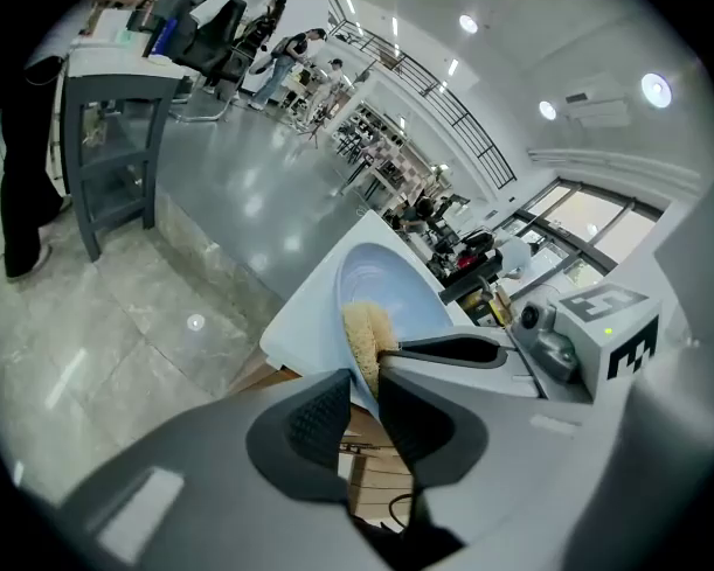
In three-dimensional space, how far apart are point 372,179 and point 321,360? Give it in cm. Leave out the unit.
Answer: 280
Locate the tan sponge and estimate the distance from the camera (cm).
Answer: 366,334, 10 centimetres
I want to know how far point 411,148 is from the camera. Give it in cm. Leave out the unit.
Answer: 401
